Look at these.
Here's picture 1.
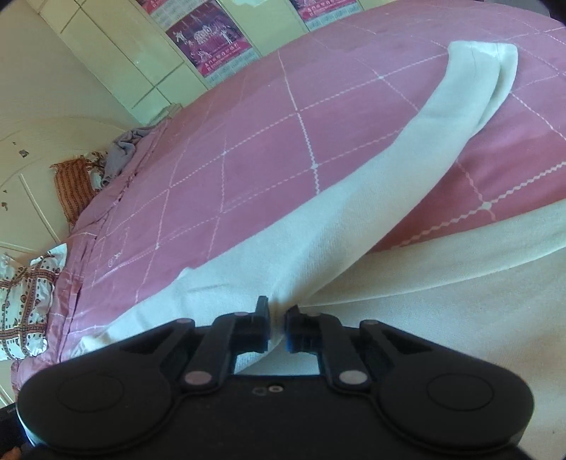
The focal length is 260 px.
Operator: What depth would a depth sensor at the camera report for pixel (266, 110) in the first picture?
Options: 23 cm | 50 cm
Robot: 50 cm
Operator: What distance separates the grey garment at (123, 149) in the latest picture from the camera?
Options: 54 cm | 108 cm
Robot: 108 cm
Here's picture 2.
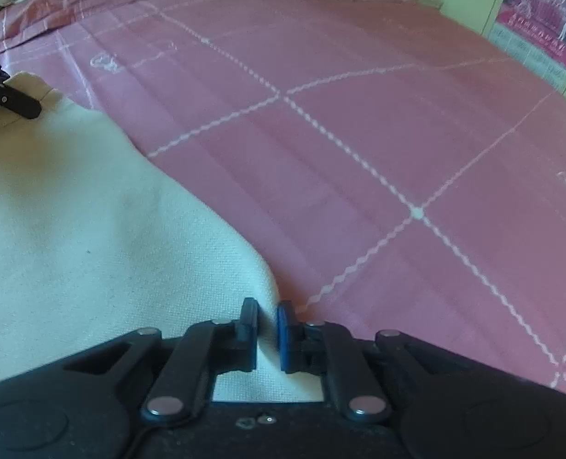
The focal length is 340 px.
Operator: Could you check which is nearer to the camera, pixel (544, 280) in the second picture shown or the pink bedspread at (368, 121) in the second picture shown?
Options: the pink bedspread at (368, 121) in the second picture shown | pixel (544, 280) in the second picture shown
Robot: pixel (544, 280) in the second picture shown
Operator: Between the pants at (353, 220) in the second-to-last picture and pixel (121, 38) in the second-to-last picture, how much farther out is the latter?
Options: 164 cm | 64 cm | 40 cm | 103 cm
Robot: 103 cm
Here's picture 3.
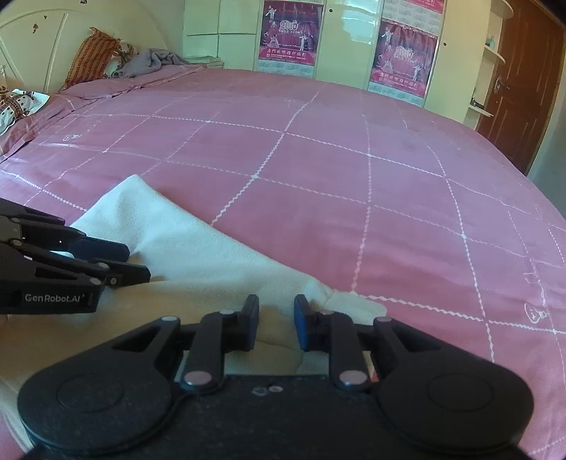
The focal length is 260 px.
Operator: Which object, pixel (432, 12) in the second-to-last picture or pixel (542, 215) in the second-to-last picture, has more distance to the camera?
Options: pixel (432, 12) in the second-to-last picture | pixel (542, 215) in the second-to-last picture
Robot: pixel (432, 12) in the second-to-last picture
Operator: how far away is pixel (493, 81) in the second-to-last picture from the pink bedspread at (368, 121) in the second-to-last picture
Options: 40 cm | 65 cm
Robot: 40 cm
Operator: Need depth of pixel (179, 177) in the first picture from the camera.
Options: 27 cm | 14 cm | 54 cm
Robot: 54 cm
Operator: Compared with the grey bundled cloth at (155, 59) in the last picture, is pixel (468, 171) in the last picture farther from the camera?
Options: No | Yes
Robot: No
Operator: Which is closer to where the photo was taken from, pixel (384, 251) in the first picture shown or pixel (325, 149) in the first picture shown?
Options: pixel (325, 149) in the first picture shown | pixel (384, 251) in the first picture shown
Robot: pixel (384, 251) in the first picture shown
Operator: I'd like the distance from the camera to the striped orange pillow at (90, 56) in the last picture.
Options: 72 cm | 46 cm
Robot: 72 cm
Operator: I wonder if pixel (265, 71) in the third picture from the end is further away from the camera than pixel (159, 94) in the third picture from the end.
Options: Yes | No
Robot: No
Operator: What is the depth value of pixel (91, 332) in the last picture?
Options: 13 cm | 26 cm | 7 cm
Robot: 13 cm
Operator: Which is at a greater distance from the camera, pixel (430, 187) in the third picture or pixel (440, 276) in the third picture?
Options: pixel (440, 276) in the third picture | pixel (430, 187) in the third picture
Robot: pixel (430, 187) in the third picture
